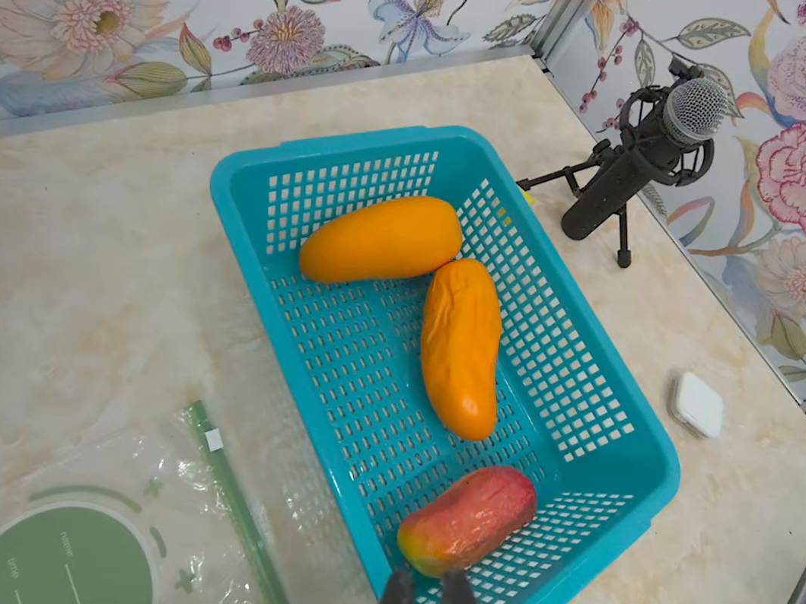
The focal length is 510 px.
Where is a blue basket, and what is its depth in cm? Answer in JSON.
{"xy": [581, 432], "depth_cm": 45.6}
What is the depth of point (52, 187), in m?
0.408
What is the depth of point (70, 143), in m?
0.430
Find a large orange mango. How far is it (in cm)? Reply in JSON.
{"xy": [393, 239], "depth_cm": 43.0}
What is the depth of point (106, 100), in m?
0.477
